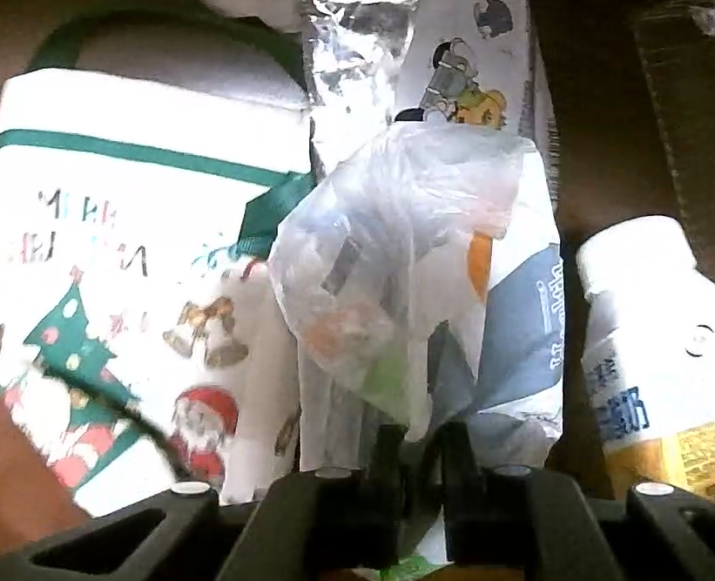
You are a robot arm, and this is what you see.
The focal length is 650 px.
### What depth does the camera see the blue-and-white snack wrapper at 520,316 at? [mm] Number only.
151

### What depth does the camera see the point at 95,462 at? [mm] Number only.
201

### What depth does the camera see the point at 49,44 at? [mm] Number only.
215

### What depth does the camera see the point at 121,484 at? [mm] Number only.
206

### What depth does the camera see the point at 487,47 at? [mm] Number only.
184

